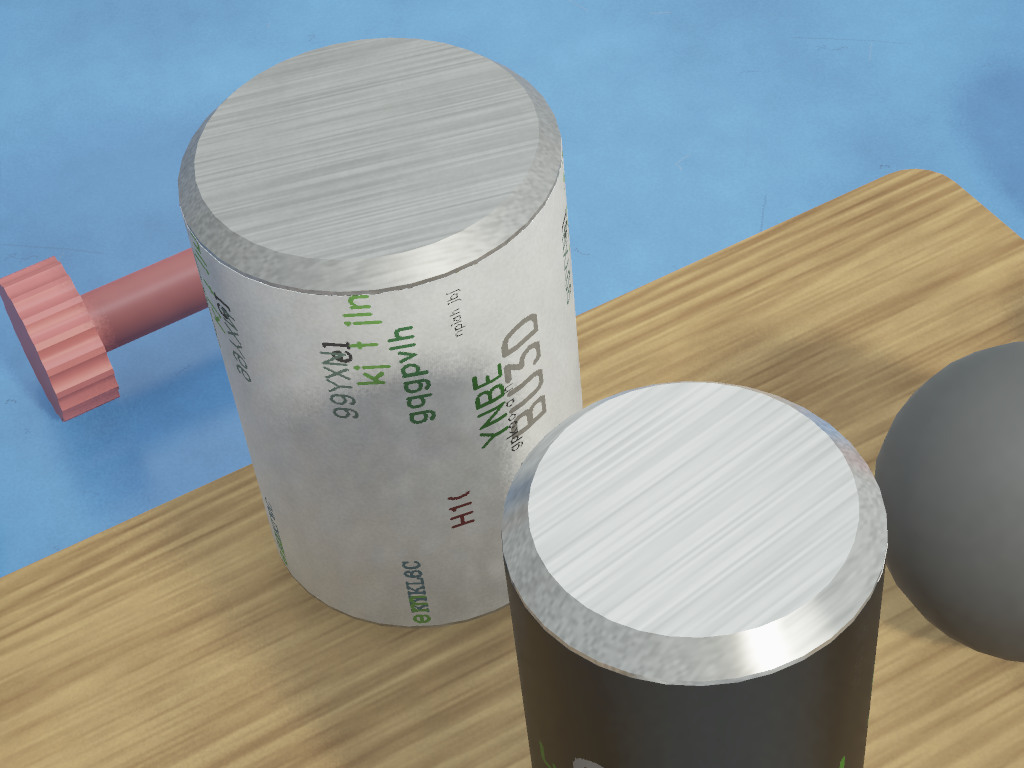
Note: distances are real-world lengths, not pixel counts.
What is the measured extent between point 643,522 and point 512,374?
110mm

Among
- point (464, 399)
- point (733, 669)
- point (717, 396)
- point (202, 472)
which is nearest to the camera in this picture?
point (733, 669)

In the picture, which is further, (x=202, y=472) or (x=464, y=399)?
(x=202, y=472)

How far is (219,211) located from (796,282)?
0.18 m

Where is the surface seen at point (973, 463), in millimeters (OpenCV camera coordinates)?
(88, 15, 347)

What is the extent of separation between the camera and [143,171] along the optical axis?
521 mm

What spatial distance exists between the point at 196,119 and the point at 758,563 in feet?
1.10

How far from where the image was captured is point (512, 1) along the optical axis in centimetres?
56.4

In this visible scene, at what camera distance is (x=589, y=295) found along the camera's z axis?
18.56 inches

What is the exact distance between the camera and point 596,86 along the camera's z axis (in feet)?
1.74

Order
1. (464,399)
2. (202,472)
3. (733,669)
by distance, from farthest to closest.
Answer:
(202,472)
(464,399)
(733,669)

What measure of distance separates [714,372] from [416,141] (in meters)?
0.13

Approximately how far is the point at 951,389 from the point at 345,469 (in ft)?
0.40

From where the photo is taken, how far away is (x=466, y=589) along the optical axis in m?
0.39

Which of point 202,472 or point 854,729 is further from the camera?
point 202,472

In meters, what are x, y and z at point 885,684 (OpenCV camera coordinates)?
(0.079, 0.063, 0.383)

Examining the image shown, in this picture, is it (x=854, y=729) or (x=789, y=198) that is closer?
(x=854, y=729)

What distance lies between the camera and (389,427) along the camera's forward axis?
0.35m

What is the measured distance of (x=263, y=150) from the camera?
34.7 cm

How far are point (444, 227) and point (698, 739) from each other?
119 millimetres

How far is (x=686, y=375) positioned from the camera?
44.9 cm

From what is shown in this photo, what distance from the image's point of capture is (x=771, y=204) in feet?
1.61

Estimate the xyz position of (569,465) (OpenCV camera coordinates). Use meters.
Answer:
(0.008, 0.011, 0.255)
